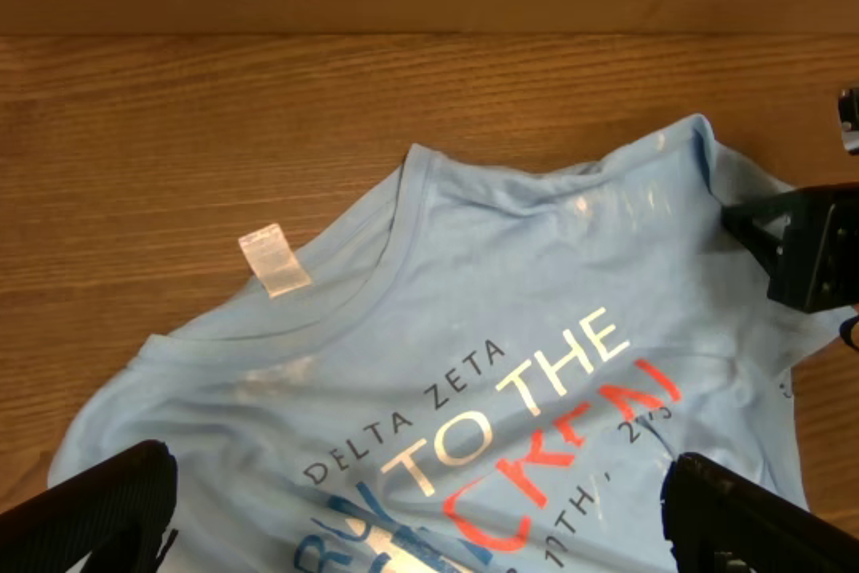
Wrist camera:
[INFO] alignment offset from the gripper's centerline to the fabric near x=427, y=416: Right: 3 millimeters; down: 139 millimeters.
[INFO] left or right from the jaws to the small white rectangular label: Left.
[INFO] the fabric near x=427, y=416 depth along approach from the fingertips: 181 millimeters.
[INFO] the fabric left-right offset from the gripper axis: Right: 3 millimeters.
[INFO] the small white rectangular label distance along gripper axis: 230 millimeters.
